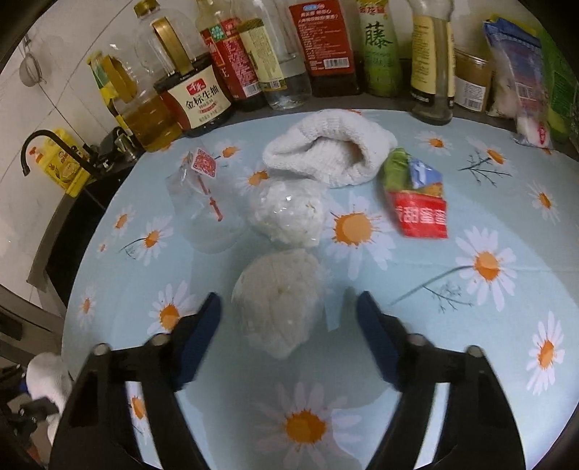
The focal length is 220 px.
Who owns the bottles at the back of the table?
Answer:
Can't tell from the photo.
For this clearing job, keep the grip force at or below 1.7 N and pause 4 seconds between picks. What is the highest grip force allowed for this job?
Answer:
The highest grip force allowed is 1.7 N.
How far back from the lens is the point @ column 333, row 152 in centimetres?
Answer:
15.2 cm.
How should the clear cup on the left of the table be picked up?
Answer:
Grip it gently so that its thin sides don't get crushed.
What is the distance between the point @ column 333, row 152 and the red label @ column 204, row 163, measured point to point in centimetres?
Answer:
9.3 cm.
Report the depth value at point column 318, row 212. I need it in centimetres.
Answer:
12.9 cm.
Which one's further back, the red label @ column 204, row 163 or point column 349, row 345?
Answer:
The red label @ column 204, row 163.
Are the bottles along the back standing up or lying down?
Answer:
Standing up.
